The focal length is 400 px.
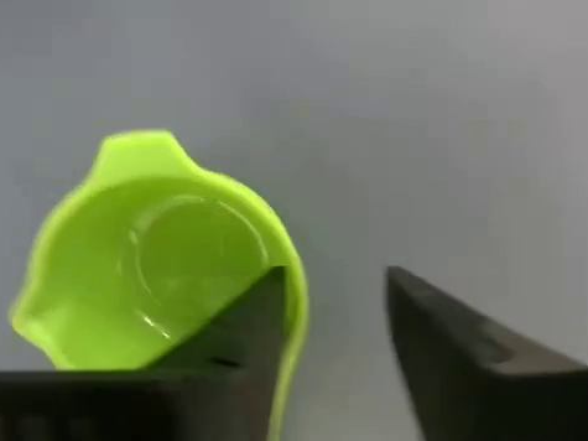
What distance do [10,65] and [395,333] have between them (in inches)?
5.85

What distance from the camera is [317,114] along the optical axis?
0.416ft

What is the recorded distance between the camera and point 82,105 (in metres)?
0.135

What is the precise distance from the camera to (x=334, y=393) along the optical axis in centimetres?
12.9

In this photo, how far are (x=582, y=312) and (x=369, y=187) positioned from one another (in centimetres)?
7.5

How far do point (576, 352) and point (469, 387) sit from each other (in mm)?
80

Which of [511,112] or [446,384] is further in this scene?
[511,112]

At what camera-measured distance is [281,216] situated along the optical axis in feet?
0.422

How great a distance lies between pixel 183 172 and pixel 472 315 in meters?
0.072

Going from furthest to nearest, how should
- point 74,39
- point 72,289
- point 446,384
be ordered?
point 74,39 > point 72,289 > point 446,384

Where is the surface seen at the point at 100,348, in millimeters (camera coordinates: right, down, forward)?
(-51, 34, 109)

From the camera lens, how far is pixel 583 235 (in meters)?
0.119

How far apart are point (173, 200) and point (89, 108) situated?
43 millimetres

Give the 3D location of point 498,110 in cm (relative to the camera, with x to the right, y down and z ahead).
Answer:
(6.2, -3.3, 12.1)

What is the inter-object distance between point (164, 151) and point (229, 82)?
0.140 feet

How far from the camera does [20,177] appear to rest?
0.139 meters

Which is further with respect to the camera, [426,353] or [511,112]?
[511,112]

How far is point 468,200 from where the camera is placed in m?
0.122

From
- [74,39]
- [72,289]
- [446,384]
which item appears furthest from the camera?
[74,39]

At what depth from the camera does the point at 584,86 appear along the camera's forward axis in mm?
117

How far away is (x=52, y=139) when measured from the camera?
0.449ft

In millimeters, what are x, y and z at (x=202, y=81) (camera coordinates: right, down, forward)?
(-29, -44, 131)

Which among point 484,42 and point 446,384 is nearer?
point 446,384
